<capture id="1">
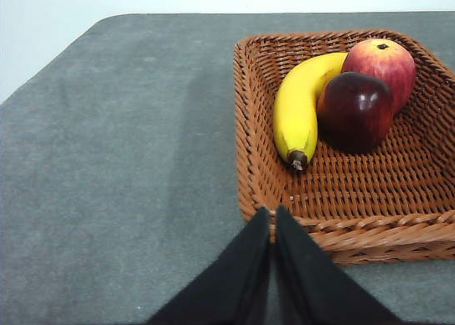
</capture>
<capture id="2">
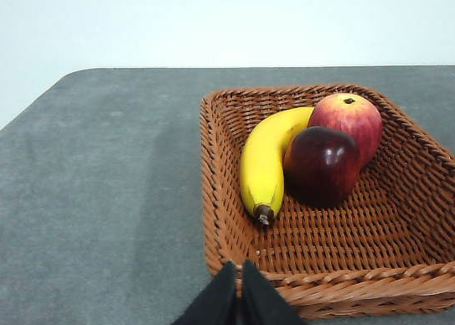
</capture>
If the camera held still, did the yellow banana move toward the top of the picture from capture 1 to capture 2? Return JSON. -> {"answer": "no"}
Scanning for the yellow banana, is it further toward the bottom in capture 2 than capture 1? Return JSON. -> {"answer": "yes"}
